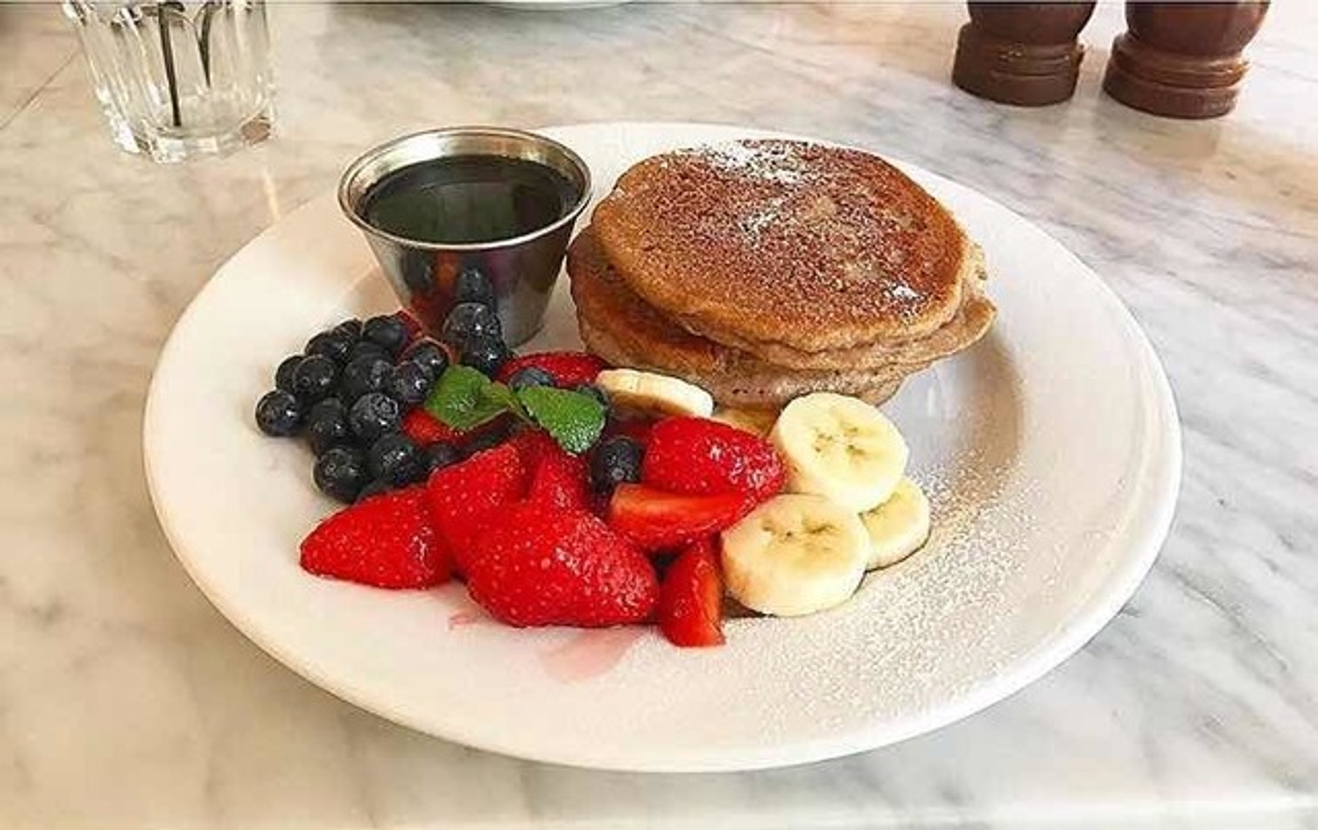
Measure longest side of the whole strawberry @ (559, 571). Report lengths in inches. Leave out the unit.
1.8

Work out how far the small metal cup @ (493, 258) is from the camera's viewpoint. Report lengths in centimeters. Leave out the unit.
60.3

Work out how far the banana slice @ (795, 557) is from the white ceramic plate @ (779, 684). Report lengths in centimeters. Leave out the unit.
4.2

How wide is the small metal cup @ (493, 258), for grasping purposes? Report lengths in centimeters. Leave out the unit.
7.2

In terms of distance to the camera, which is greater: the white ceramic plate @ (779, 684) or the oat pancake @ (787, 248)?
oat pancake

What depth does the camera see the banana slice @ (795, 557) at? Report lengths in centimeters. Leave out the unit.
50.4

